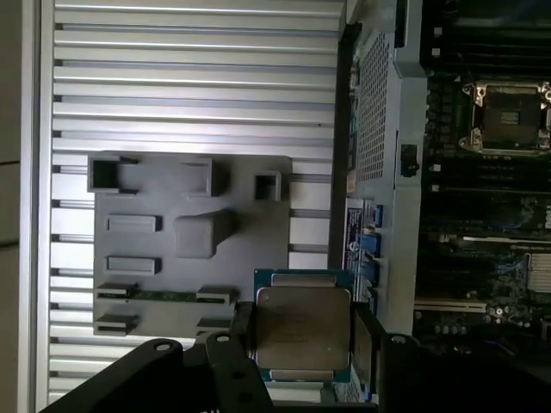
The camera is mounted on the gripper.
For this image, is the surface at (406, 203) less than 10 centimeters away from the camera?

no

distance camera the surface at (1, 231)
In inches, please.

approx. 48.6 inches

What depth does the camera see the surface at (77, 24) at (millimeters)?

approx. 378 millimeters

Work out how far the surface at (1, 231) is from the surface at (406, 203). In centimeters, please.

approx. 149.8 centimeters

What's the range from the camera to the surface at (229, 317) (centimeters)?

approx. 38.0 centimeters

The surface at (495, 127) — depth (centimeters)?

approx. 35.1 centimeters

